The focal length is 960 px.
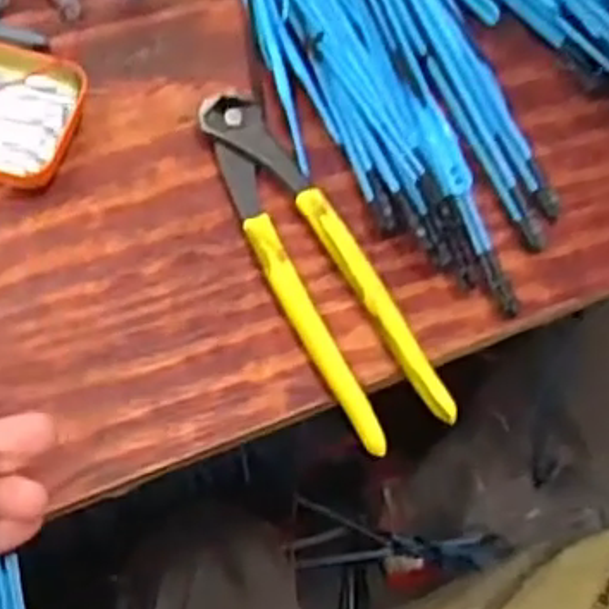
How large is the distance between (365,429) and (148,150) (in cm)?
19.3

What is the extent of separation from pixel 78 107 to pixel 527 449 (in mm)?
907

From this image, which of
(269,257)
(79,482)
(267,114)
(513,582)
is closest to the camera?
(79,482)

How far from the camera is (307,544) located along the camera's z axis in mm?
1180

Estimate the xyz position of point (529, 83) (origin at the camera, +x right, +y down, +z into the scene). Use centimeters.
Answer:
(12.3, -12.1, 57.2)

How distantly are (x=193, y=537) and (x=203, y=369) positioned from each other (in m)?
0.26

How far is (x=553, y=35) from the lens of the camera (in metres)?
0.56

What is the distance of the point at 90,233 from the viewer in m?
0.49

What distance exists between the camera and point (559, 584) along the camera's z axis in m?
0.96

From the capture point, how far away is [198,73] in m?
0.55

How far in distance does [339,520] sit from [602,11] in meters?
0.78

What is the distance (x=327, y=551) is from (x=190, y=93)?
0.78 metres

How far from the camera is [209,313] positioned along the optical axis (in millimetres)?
471

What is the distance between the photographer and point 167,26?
1.852ft

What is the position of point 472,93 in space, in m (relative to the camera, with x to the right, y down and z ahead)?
(0.087, -0.109, 0.538)

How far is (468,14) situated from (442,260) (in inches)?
6.21

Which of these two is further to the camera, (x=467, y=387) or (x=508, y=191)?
(x=467, y=387)

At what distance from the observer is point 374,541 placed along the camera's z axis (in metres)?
1.19

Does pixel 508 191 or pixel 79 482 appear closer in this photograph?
pixel 79 482

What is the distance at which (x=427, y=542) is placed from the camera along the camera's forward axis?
3.903ft

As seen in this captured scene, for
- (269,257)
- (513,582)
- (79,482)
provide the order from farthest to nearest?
(513,582) > (269,257) > (79,482)

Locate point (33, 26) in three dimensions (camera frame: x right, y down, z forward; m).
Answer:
(-0.157, -0.160, 0.563)

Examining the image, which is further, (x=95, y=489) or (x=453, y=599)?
(x=453, y=599)
